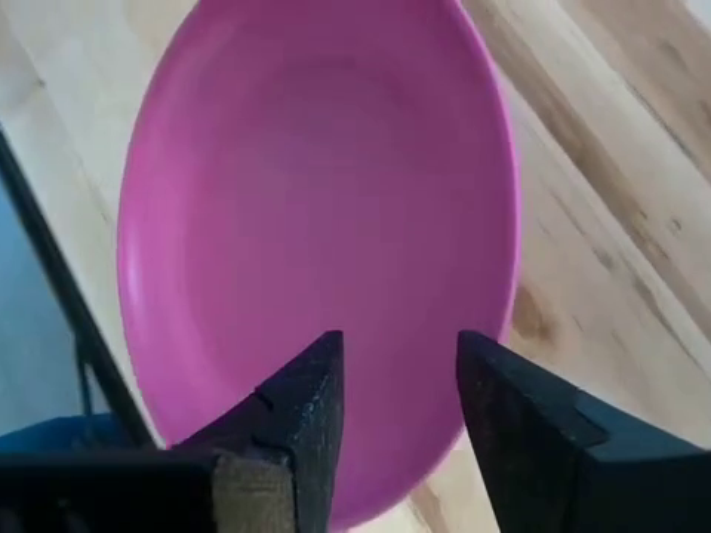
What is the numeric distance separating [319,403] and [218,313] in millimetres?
138

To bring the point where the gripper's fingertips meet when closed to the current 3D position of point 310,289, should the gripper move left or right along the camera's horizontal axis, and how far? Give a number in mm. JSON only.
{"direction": "left", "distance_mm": 29}

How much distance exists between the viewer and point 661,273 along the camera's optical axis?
24.0cm

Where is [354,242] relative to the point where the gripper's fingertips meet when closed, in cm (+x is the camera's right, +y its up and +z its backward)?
(-1.3, 2.7, -5.7)

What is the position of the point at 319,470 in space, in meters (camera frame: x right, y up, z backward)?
(-0.005, -0.030, -0.072)

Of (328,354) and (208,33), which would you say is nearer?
(328,354)

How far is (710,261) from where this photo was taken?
233 mm

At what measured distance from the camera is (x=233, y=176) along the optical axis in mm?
195

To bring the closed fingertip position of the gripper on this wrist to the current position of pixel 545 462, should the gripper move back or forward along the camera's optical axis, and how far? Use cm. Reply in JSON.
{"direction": "back", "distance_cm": 3.8}

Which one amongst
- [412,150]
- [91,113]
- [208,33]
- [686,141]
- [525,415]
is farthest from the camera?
[91,113]

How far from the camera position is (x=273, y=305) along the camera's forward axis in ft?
0.611

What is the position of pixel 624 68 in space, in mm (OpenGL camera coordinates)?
(141, 104, -248)

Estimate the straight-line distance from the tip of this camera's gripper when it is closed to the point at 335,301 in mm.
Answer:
65

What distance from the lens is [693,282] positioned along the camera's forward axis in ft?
0.771

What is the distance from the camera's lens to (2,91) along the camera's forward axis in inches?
15.25

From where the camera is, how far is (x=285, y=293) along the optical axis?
0.184m

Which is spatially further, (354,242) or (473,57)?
(354,242)

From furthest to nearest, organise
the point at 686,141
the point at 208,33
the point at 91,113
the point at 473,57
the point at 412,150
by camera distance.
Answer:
the point at 91,113
the point at 686,141
the point at 208,33
the point at 412,150
the point at 473,57

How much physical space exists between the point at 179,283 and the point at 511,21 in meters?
0.226

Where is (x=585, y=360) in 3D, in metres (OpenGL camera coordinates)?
(0.121, -0.049, -0.249)

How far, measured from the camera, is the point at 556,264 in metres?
0.255

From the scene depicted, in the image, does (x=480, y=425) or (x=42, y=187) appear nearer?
(x=480, y=425)

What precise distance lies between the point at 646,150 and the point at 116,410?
36.9cm

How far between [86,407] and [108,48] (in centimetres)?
26.0

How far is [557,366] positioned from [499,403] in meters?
0.188

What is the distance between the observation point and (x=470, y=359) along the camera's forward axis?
0.097m
